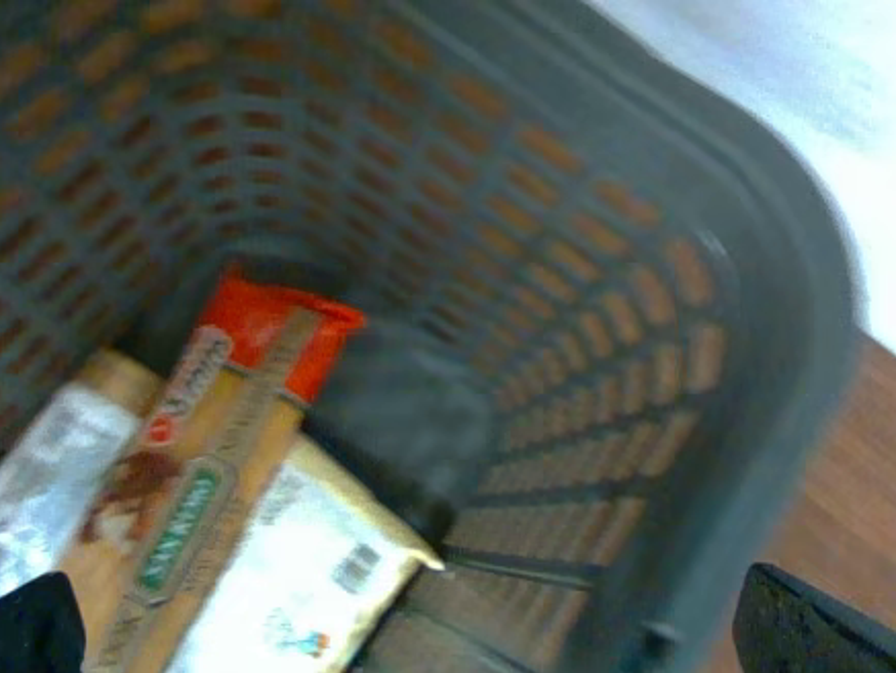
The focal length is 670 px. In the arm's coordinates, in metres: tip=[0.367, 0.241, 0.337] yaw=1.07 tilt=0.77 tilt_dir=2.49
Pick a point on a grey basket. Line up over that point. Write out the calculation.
Grey basket: at (445, 156)
Spot straight below the gripper: (339, 584)
Offset right in the image ~ 0.039 m
Offset up in the image ~ 0.195 m
Image right, in the arm's axes = (cos(yaw), sin(yaw)) = (cos(1.07), sin(1.07)) = (0.480, 0.877)
Image up, in the arm's axes = (-sin(yaw), cos(yaw)) = (-0.877, 0.480)
Move = offset right * image right + offset up * image up = 0.039 * (0.480, 0.877) + 0.195 * (-0.877, 0.480) = (-0.152, 0.128) m
Target = tip + move = (0.367, 0.241) + (-0.152, 0.128) = (0.215, 0.369) m
Distance to move = sqrt((-0.152)**2 + 0.128**2) = 0.199 m
Lined up before the move (within 0.02 m)? 0.199 >= 0.02, so no
